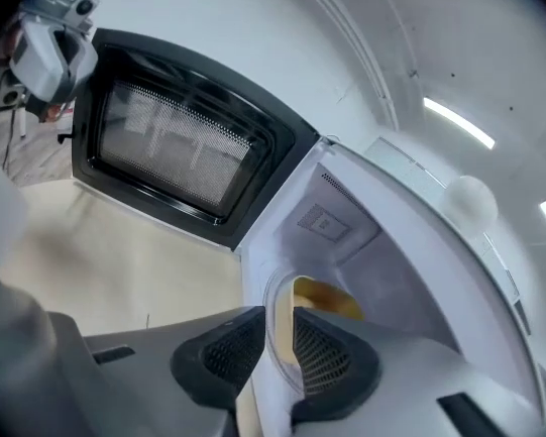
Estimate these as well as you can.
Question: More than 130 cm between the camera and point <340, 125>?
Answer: yes

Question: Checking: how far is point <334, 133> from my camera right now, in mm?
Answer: about 3019 mm

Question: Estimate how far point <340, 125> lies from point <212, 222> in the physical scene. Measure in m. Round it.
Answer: about 3.70 m

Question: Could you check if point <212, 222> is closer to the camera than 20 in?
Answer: yes

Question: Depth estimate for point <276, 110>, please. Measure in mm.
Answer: about 160 mm

